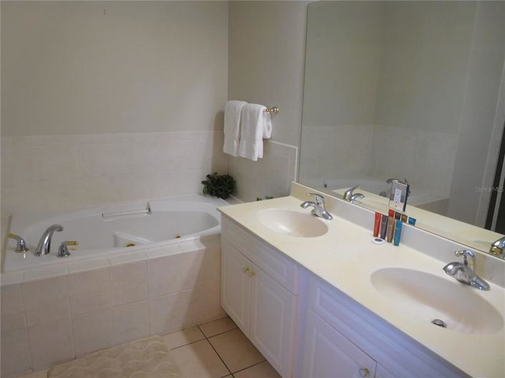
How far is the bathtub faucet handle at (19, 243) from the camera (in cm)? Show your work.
Endpoints: (11, 232), (21, 252)
Actual size ~ 12.9 cm
Apparent size = sqrt((21 - 11)**2 + (252 - 232)**2) = 22 px
Focal length ~ 360 px
Depth = focal length * actual size / apparent size = 360 * 12.9 / 22 = 211.1 cm
